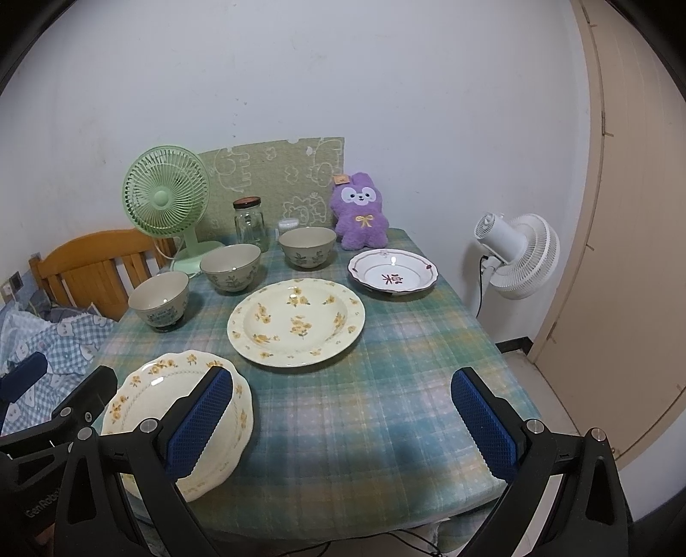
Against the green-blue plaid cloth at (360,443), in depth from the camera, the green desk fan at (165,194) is farther.
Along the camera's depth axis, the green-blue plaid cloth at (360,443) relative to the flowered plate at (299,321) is closer.
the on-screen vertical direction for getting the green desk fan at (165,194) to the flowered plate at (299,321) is down
